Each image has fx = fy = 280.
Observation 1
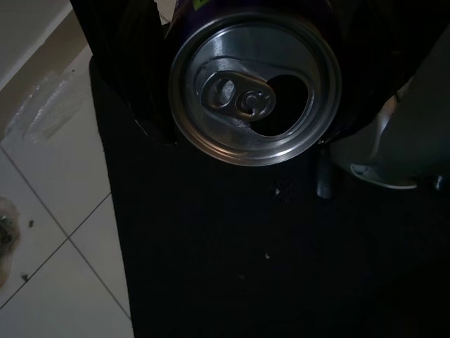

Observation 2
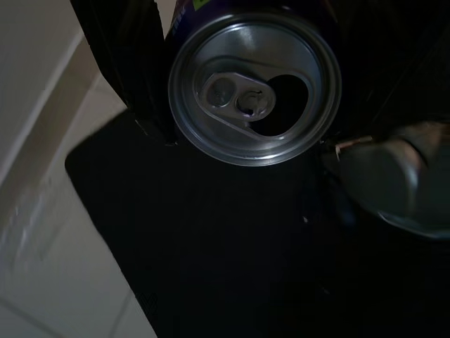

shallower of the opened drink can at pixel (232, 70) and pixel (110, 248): The opened drink can at pixel (232, 70).
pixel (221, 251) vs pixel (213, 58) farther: Pixel (221, 251).
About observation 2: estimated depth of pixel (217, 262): 56.7 cm.
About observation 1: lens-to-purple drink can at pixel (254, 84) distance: 8.0 cm.
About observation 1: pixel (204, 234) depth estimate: 62.7 cm.
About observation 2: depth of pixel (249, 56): 7.6 cm.
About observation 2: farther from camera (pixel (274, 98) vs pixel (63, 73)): Pixel (63, 73).
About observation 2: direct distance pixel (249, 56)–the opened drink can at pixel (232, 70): 0.6 cm.
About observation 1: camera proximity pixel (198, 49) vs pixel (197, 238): Pixel (198, 49).
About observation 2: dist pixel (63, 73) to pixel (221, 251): 58.5 cm.
